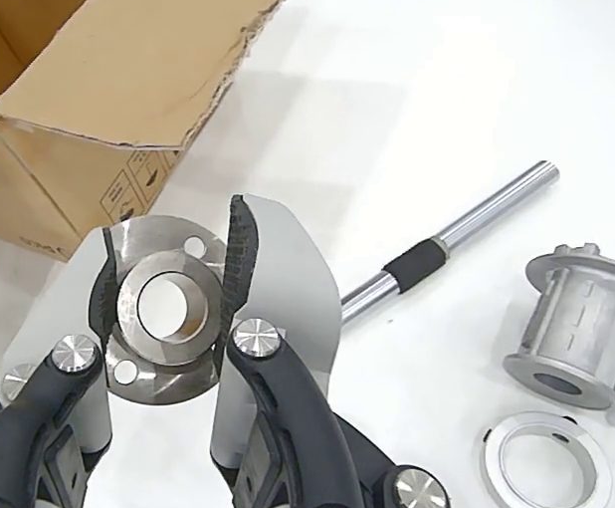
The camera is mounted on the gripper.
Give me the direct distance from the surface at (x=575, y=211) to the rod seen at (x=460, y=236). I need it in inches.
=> 2.9
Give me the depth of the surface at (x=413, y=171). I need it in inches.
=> 14.1
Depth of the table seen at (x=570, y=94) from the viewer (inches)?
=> 14.8
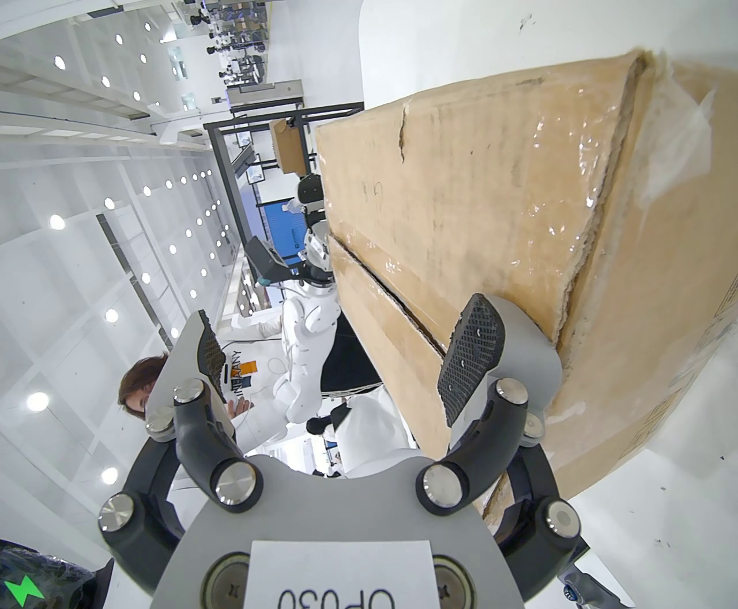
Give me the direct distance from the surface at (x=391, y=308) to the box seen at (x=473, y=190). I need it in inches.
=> 4.1
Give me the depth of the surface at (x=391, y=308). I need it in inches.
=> 7.3
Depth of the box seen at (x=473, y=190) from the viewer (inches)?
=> 3.6
